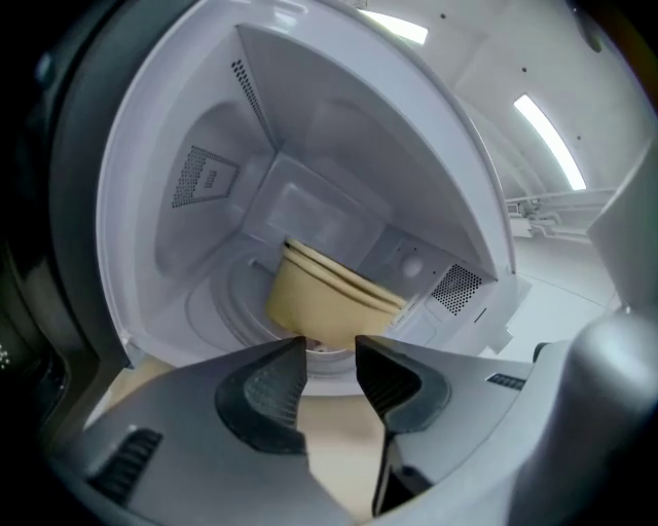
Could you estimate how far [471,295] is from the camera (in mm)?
151

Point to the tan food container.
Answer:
(329,299)
